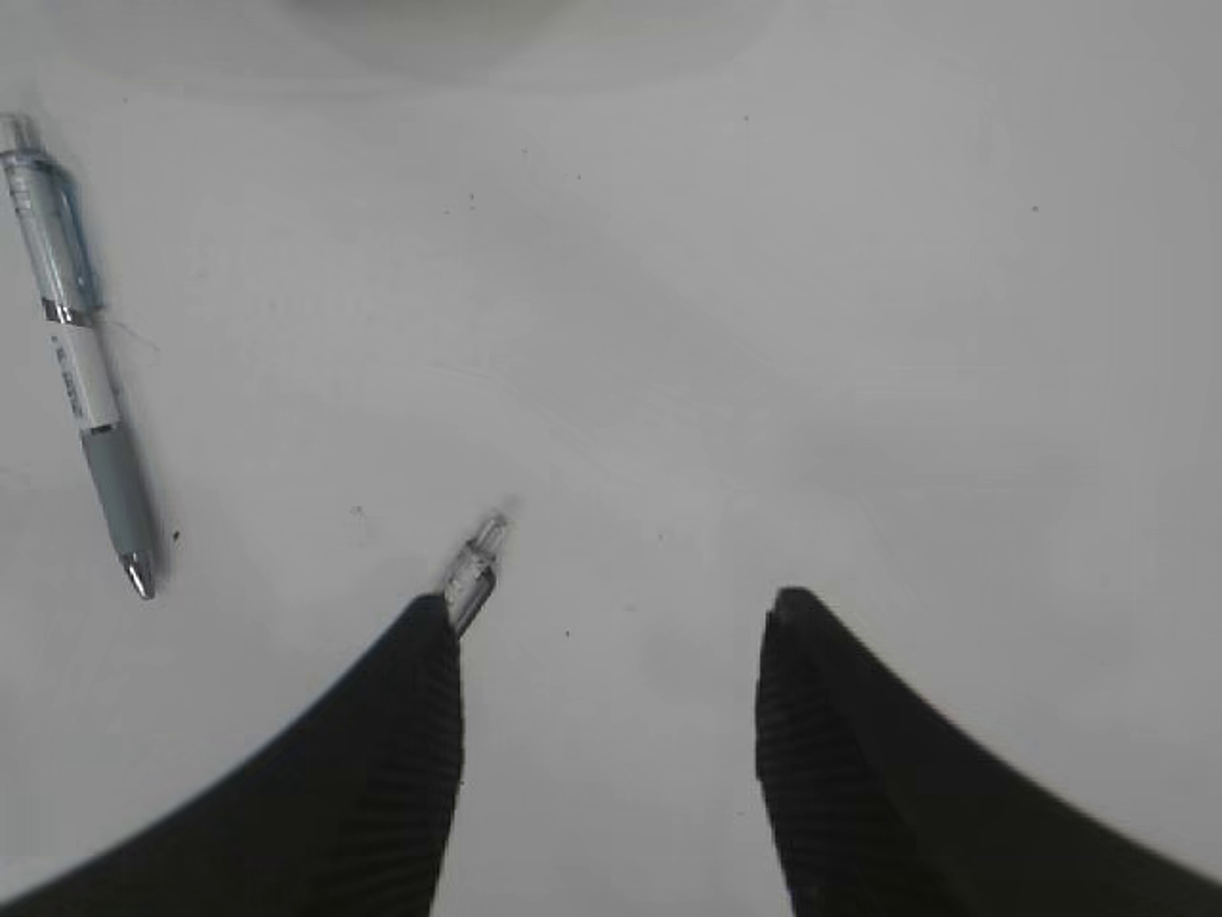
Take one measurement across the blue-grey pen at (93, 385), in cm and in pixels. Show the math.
Real size ≈ 15.0 cm
Opposite edges: (19, 116), (152, 596)
Size in the image = √((152 - 19)² + (596 - 116)²) = 498 px
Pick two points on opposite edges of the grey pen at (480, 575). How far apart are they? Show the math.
Real size ≈ 1.6 cm
Opposite edges: (455, 558), (495, 585)
Size in the image = √((495 - 455)² + (585 - 558)²) = 48 px
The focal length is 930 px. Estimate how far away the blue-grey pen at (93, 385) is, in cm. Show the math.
Distance = focal length × real size / size in the image = 930 × 15.0 / 498 = 28.0 cm
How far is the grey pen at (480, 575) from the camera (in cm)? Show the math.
Distance = focal length × real size / size in the image = 930 × 1.6 / 48 = 31.0 cm
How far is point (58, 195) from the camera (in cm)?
28.0
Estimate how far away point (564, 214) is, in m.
0.297
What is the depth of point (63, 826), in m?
0.311
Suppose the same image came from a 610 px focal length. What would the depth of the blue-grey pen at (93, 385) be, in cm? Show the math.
Distance = focal length × real size / size in the image = 610 × 15.0 / 498 = 18.4 cm
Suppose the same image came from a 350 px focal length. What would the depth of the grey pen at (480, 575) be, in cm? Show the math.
Distance = focal length × real size / size in the image = 350 × 1.6 / 48 = 11.7 cm
